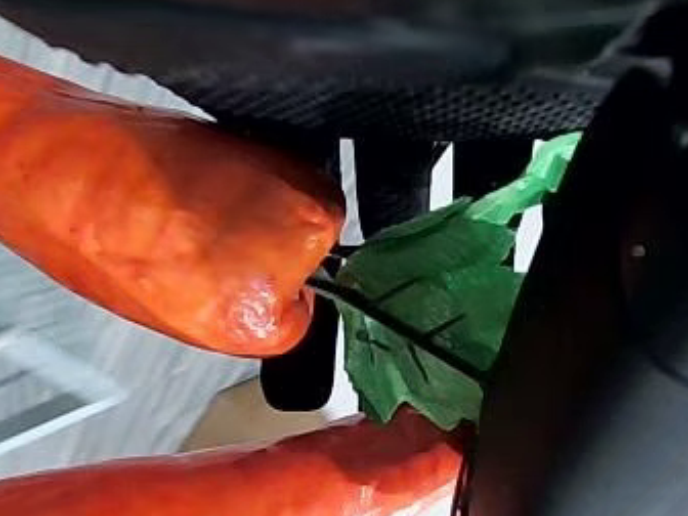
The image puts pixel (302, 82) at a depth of 7.1cm.
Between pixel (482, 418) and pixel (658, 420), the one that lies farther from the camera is pixel (482, 418).
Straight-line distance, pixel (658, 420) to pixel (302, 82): 5.2cm.
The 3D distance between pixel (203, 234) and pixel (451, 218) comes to 4.9cm.
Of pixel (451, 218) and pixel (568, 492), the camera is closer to pixel (568, 492).
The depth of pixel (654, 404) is 5.8cm.
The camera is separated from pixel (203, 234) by 8.7cm.
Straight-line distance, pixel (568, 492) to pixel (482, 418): 1.7cm.
